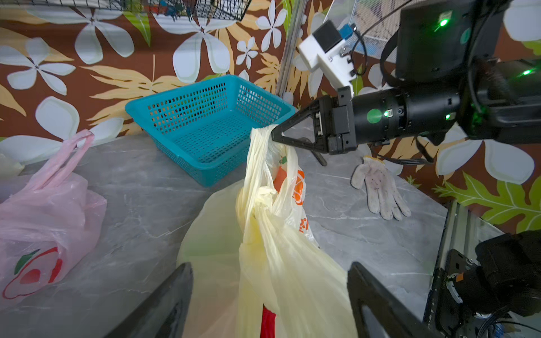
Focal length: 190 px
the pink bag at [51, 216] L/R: left
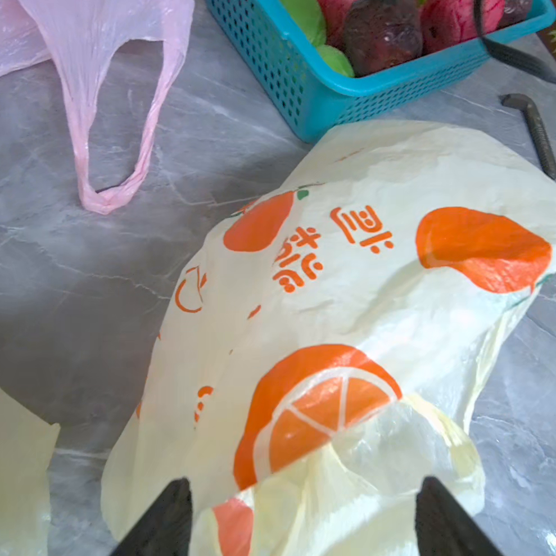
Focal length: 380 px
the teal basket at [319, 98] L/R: right
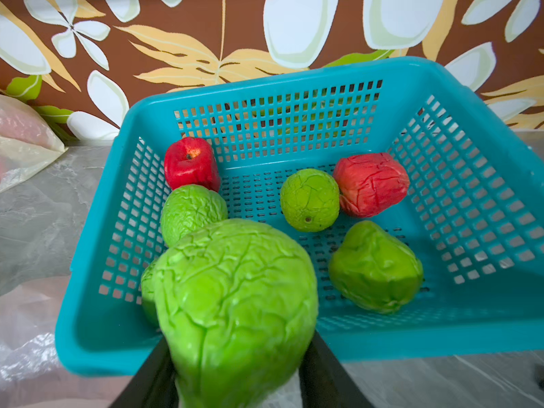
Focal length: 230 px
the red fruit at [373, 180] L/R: right
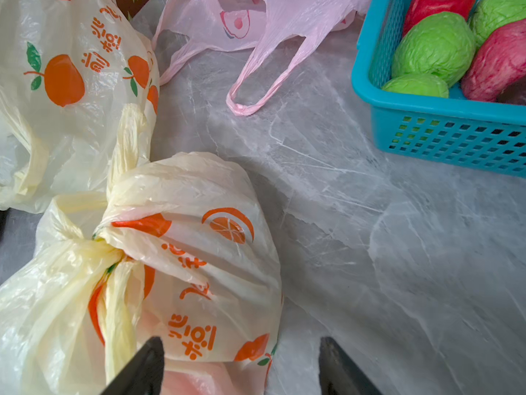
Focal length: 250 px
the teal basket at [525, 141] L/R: right
